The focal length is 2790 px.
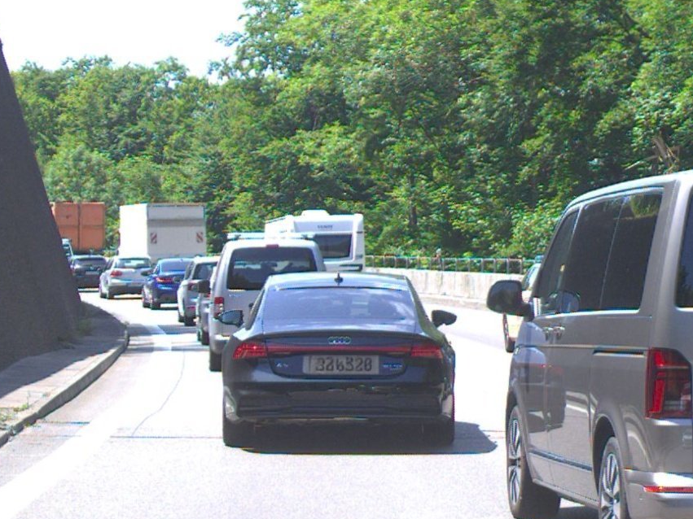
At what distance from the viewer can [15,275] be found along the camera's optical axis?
1433 inches

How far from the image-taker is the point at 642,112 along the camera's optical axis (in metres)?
75.2

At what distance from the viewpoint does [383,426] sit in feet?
71.0

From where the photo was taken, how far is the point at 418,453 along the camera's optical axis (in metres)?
21.5

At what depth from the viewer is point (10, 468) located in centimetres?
2023

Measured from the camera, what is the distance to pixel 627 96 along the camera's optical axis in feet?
261

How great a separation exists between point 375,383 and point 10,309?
1309 cm

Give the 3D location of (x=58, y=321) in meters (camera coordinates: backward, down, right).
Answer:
(-40.46, 0.90, -4.18)

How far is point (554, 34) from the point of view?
259ft

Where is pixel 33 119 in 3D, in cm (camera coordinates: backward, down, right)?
(-4889, -244, -547)

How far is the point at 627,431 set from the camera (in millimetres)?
12619

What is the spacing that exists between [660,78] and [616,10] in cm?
329

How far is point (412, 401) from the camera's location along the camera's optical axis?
21176mm

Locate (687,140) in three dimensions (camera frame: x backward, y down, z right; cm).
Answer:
(-7205, -305, 882)
